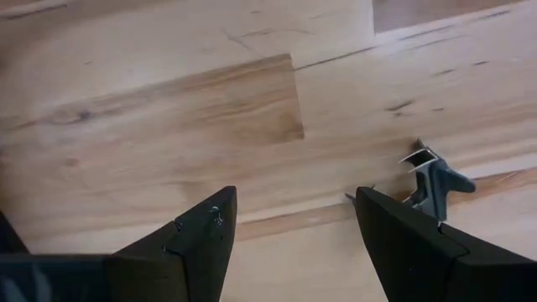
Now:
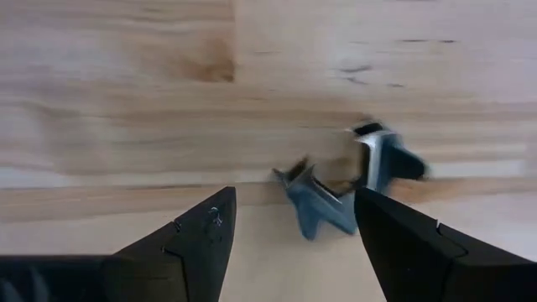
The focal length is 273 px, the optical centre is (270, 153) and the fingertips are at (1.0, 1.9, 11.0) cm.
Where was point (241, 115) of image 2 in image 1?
[314, 159]
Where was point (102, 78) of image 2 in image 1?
[216, 155]
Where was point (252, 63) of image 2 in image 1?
[315, 122]
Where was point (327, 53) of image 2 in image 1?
[373, 100]
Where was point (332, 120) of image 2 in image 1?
[388, 148]
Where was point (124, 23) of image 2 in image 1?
[224, 118]
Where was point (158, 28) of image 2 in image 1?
[246, 116]
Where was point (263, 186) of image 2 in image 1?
[340, 206]
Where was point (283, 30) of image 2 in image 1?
[334, 93]
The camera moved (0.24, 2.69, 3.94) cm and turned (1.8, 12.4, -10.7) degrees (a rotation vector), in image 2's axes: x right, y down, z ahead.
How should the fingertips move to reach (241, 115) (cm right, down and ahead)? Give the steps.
Match in image 1: (314, 159)
Lens distortion: small
Corrected for the turn = (314, 159) rotated by (-1.8, -12.4, 10.7) degrees = (252, 170)
Parallax in y = 170 - 115 = 55 px
Pixels from centre = 170 - 153 = 17 px
Depth = (focal length * move down - pixels from centre * move ahead) / parallax = (273 * 2.69 - 17 * 3.94) / 55 = (734.37 - 66.98) / 55 = 667.39 / 55 = 12.1 cm
Right of the camera = (x - centre x) * depth / focal length = (241 - 270) * 12.1 / 273 = -1.3 cm
Down from the camera = (y - centre y) * depth / focal length = (115 - 153) * 12.1 / 273 = -1.7 cm
Offset = (right, down, depth) - fingertips = (-1.3, -1.7, 12.1) - (1.0, 1.9, 11.0) = (-2.3, -3.6, 1.1) cm
Between the fingers? no
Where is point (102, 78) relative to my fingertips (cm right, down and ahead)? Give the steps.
Match in image 1: (216, 155)
Lens distortion: small
Corrected for the turn = (216, 155) rotated by (-1.8, -12.4, 10.7) degrees = (151, 147)
Parallax in y = 147 - 78 = 69 px
Pixels from centre = 147 - 153 = -6 px
Depth = (focal length * move down - pixels from centre * move ahead) / parallax = (273 * 2.69 - (-6) * 3.94) / 69 = (734.37 - (-23.64)) / 69 = 758.01 / 69 = 11.0 cm
Right of the camera ~ -6.9 cm
Down from the camera ~ -3.1 cm
Offset = (right, down, depth) - fingertips = (-6.9, -3.1, 11.0) - (1.0, 1.9, 11.0) = (-7.9, -5.0, 0.0) cm
Between the fingers? no
